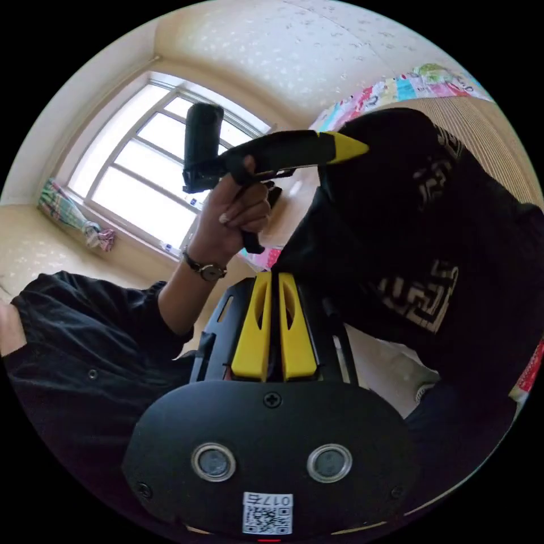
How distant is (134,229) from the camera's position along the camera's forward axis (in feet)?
3.738

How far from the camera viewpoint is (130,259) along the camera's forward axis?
3.678 ft

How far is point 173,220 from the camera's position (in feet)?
4.295

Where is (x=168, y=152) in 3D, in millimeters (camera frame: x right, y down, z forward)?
(-1020, -1231, 1078)

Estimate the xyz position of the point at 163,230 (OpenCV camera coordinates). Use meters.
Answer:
(-1.040, -0.453, 1.290)

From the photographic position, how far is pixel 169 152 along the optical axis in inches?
42.66

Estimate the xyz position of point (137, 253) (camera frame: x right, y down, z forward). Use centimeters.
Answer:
(-121.9, -22.3, 114.3)

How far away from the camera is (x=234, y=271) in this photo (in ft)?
4.893

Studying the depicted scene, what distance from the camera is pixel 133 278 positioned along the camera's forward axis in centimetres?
111.5

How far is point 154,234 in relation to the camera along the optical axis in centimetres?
126.2

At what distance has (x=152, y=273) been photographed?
1.242 meters

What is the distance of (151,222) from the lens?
48.19 inches
